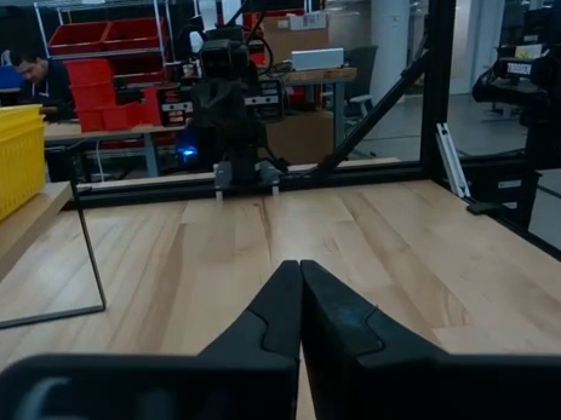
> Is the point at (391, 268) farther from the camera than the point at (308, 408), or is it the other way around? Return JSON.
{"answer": "point at (391, 268)"}
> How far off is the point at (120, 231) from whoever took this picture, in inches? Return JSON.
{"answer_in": 24.3}
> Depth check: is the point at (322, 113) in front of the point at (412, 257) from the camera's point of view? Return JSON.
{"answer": false}
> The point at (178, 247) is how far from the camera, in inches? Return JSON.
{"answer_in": 21.8}
